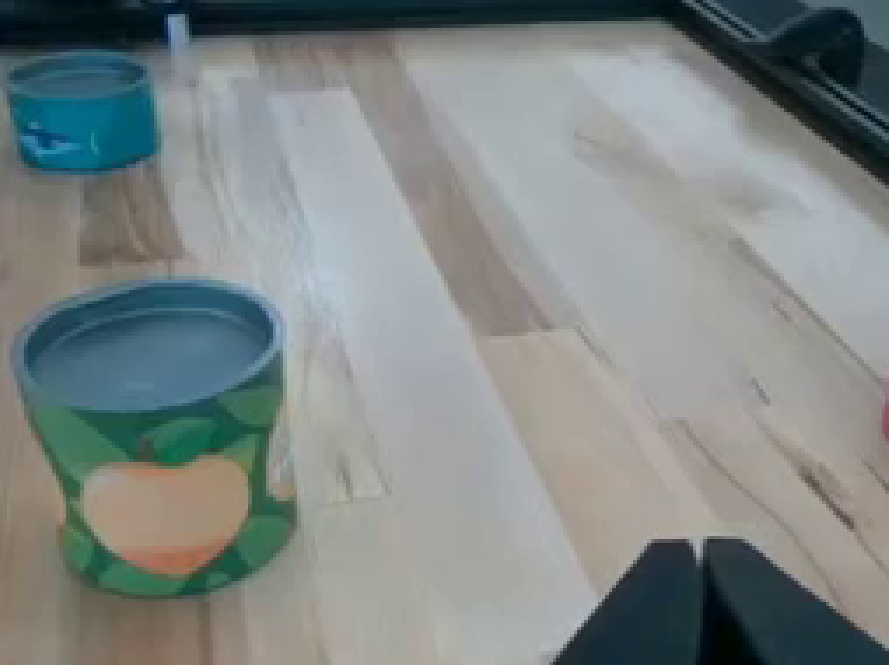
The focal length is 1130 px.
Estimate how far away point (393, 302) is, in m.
0.425
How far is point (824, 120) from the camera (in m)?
0.603
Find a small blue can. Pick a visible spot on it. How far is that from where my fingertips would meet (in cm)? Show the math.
Where the fingertips would meet: pixel (686, 597), depth ~ 10.9 cm
Small blue can: pixel (78, 96), depth ~ 49.5 cm
Forward = object depth - fingertip depth = 49.5 - 10.9 = 38.6 cm
Right of the fingertips ~ -23.0 cm
Down from the fingertips ~ -15.5 cm
Distance = sqrt(forward**2 + right**2 + down**2) = sqrt(38.6**2 + (-23.0)**2 + (-15.5)**2) = 47.5 cm
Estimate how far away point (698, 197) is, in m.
0.523
